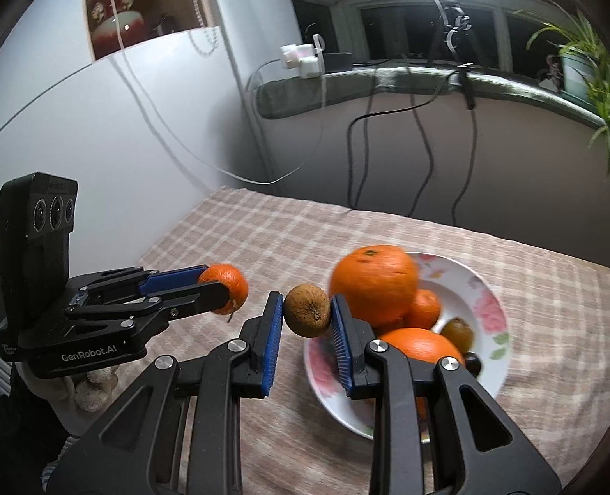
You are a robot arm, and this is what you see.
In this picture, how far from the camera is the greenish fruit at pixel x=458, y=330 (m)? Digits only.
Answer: 0.158
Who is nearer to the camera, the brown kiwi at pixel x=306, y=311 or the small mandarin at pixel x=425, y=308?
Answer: brown kiwi
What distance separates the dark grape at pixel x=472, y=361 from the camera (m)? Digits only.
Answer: 0.134
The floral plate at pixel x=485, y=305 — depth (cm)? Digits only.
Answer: 17.0
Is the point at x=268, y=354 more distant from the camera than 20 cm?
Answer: no
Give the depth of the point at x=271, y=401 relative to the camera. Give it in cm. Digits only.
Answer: 18.2
